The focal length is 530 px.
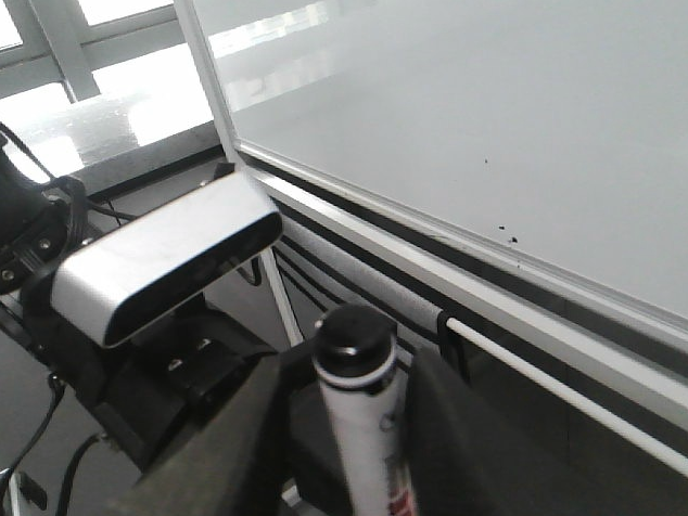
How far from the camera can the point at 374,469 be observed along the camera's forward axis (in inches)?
4.09

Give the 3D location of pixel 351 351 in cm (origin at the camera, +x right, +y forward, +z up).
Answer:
(0.1, 8.8, -1.6)

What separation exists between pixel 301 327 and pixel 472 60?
63.0 centimetres

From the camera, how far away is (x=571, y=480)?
0.07 meters

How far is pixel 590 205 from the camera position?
289mm

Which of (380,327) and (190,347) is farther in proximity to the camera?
(190,347)

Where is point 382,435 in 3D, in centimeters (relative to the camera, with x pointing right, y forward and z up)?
(0.7, 9.9, -3.3)

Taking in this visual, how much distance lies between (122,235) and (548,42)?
22.4cm

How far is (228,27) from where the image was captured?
0.61 m

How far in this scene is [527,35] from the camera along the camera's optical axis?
275 millimetres

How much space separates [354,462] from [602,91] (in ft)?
0.74

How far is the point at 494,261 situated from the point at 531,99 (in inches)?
4.81

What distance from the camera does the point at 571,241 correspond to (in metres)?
0.31

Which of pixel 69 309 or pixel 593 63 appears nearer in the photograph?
pixel 69 309

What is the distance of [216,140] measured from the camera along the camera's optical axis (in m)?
0.81

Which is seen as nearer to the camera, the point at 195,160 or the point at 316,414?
the point at 316,414

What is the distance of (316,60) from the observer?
1.554 feet

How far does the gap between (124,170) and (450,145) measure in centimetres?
55.5

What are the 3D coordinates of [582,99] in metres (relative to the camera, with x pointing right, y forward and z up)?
(0.119, 0.265, 0.079)

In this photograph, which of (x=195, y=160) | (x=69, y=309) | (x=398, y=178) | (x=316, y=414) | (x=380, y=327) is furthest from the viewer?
(x=195, y=160)

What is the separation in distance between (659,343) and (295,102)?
1.293ft

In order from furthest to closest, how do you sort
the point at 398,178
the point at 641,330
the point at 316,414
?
the point at 398,178
the point at 641,330
the point at 316,414

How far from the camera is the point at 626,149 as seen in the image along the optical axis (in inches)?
10.10
